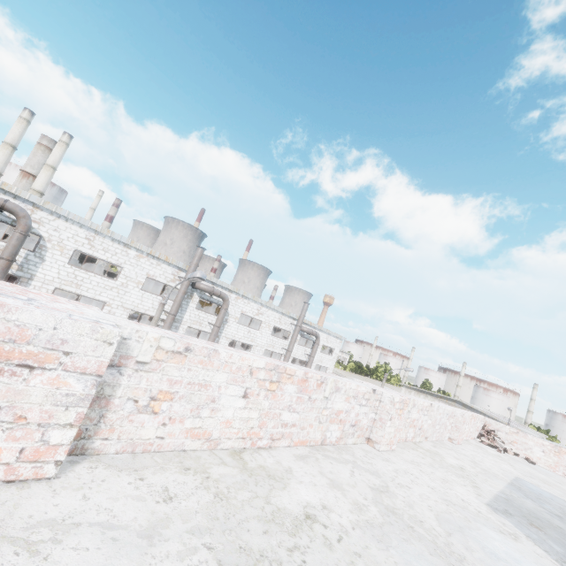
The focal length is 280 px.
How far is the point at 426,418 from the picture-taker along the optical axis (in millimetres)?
5887

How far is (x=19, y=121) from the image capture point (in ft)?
190

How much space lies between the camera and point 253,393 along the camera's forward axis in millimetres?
2564

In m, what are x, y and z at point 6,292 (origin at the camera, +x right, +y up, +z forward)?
(-1.44, -0.05, 1.48)

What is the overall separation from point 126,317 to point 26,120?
67.5 metres

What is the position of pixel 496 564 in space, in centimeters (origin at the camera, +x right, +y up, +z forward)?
(170, -224, 225)

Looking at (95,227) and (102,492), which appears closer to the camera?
(102,492)

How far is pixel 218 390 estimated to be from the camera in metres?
2.31

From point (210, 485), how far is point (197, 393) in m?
0.60

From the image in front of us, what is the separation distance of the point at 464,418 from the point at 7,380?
897 centimetres

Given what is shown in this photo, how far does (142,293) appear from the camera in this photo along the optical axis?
20266 mm

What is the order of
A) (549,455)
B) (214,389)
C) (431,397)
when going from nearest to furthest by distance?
(214,389) < (549,455) < (431,397)

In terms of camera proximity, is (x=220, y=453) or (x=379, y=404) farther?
(x=379, y=404)

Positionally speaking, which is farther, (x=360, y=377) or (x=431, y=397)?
(x=360, y=377)

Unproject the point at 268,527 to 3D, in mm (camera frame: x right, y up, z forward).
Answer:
(-88, -1469, 1700)

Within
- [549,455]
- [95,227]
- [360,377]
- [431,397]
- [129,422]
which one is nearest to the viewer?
[129,422]

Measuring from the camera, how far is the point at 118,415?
5.96ft

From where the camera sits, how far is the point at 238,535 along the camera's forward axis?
5.09ft

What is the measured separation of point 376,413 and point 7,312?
14.4 feet

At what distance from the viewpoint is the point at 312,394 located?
3.16 metres

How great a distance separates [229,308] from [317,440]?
22.6 metres

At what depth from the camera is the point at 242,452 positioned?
98.8 inches

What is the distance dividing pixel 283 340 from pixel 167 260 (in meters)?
15.1
